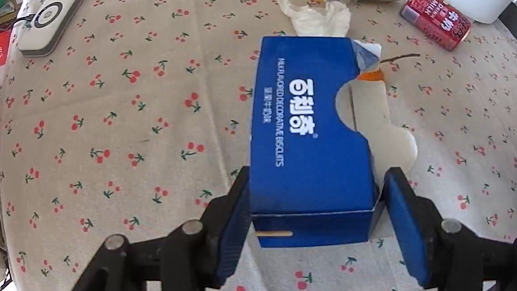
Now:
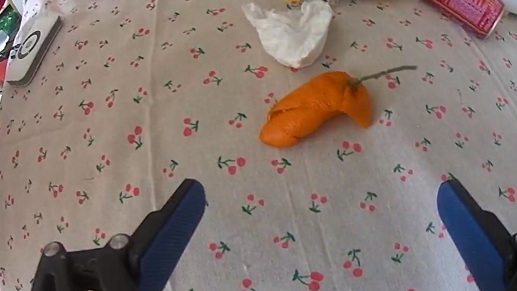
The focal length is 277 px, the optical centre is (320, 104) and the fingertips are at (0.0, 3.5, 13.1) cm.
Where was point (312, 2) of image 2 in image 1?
[333, 2]
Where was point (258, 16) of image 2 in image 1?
[293, 9]
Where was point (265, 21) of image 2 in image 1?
[303, 14]
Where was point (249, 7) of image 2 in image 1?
[282, 1]
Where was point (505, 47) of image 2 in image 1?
[471, 47]
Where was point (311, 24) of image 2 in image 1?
[336, 20]
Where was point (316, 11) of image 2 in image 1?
[338, 10]
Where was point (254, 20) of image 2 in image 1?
[291, 12]
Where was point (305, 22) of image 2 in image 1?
[330, 18]
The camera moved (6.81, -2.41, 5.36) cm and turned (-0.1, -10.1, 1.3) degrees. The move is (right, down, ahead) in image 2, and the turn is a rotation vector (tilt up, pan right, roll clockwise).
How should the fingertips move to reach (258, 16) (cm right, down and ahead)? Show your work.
Same point in image 1: (293, 9)
Lens distortion: small
With the camera's turn undone = (293, 9) rotated by (0.1, 10.1, -1.3) degrees = (340, 9)
Shift in x = 340 - 258 = 82 px
Pixels from centre = 340 - 320 = 20 px
Depth = (focal length * move right - pixels from centre * move ahead) / shift = (277 * 6.81 - 20 * 5.36) / 82 = (1886.37 - 107.2) / 82 = 1779.17 / 82 = 21.7 cm
Right of the camera ≈ -5.1 cm
Down from the camera ≈ -7.3 cm
Offset = (right, down, depth) - fingertips = (-5.1, -7.3, 21.7) - (0.0, 3.5, 13.1) = (-5.1, -10.8, 8.6) cm
Would closing now pinch that exact spot? no
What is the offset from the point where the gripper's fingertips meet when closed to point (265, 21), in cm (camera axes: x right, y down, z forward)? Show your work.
Same point in image 1: (303, 14)
Lens distortion: small
With the camera's turn undone = (303, 14) rotated by (0.1, 10.1, -1.3) degrees = (350, 13)
Shift in x = 350 - 265 = 85 px
Pixels from centre = 350 - 320 = 30 px
Depth = (focal length * move right - pixels from centre * move ahead) / shift = (277 * 6.81 - 30 * 5.36) / 85 = (1886.37 - 160.8) / 85 = 1725.57 / 85 = 20.3 cm
Right of the camera ≈ -4.2 cm
Down from the camera ≈ -6.4 cm
Offset = (right, down, depth) - fingertips = (-4.2, -6.4, 20.3) - (0.0, 3.5, 13.1) = (-4.2, -9.9, 7.2) cm
Would closing now pinch that exact spot? no
